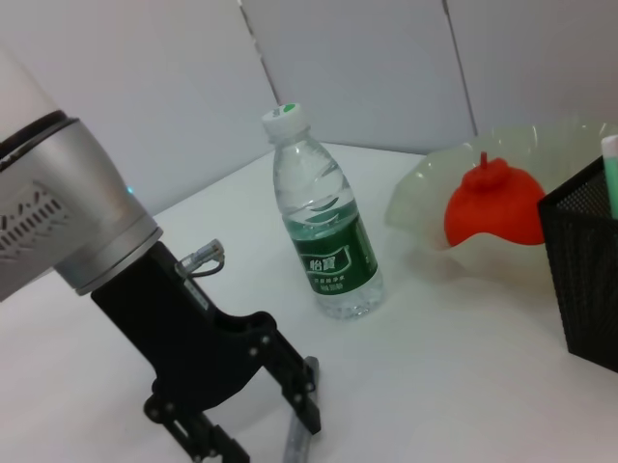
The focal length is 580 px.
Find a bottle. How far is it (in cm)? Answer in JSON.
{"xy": [323, 217], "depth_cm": 43.9}
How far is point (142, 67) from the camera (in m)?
0.847
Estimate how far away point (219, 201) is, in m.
0.853
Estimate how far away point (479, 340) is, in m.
0.407
